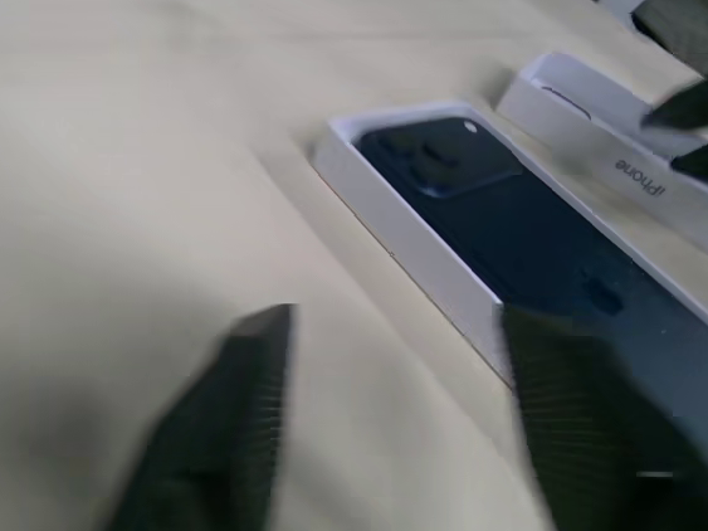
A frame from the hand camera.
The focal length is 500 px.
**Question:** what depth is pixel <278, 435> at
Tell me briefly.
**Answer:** Relative to the camera, pixel <278, 435> sits at a depth of 8.3 centimetres.

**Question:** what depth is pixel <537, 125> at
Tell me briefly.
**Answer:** Relative to the camera, pixel <537, 125> sits at a depth of 30.1 centimetres.

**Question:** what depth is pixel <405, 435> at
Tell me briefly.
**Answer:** Relative to the camera, pixel <405, 435> sits at a depth of 12.9 centimetres.

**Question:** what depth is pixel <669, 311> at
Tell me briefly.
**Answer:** Relative to the camera, pixel <669, 311> sits at a depth of 19.1 centimetres.

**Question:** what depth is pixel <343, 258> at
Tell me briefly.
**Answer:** Relative to the camera, pixel <343, 258> sits at a depth of 17.0 centimetres.

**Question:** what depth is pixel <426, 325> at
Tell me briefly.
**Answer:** Relative to the camera, pixel <426, 325> sits at a depth of 16.1 centimetres.

